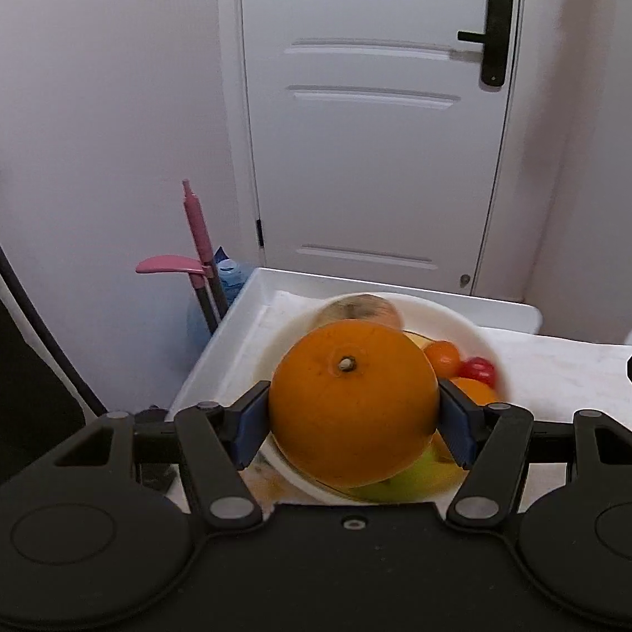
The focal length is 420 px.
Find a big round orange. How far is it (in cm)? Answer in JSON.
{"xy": [354, 407], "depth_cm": 11.9}
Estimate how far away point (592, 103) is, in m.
0.818
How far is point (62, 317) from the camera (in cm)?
63.3
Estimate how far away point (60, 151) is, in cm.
56.2
